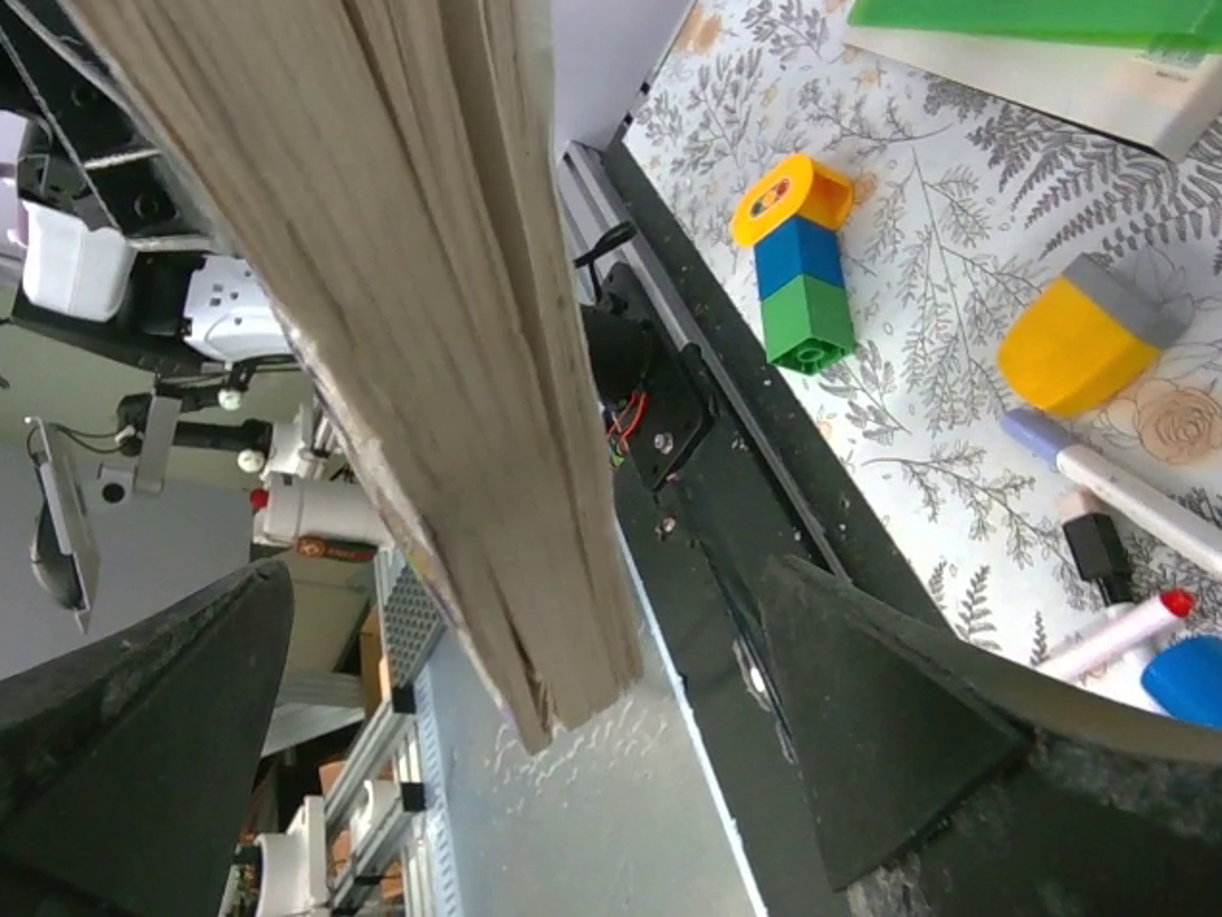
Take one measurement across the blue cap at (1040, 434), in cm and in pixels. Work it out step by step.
Physical span ≈ 2.4 cm
Edges: (1009, 412), (1061, 449)
Span in pixels = sqrt((1061 - 1009)^2 + (449 - 412)^2) = 64 px
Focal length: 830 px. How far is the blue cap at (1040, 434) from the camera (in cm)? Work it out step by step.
Distance = focal length * physical span / span in pixels = 830 * 2.4 / 64 = 31.1 cm
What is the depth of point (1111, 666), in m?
0.291
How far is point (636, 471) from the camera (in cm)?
58.2
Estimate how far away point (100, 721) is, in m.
0.082
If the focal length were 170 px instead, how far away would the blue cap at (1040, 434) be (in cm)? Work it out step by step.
Distance = focal length * physical span / span in pixels = 170 * 2.4 / 64 = 6.4 cm
